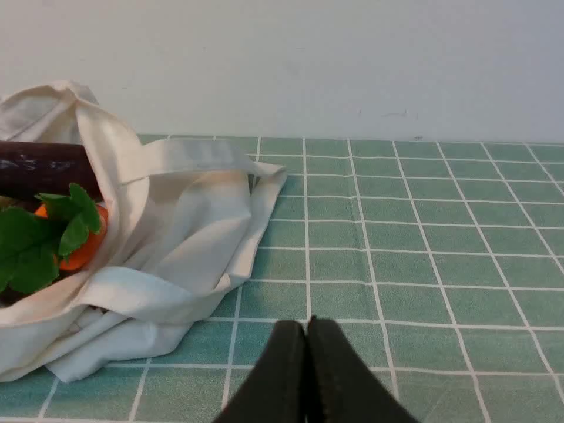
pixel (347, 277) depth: 39.0 cm
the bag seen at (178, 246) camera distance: 34.6 cm
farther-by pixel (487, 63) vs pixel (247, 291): 16.2 cm
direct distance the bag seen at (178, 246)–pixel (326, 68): 27.5 cm
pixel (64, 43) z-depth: 51.3 cm
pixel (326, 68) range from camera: 53.5 cm
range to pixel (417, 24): 50.9 cm
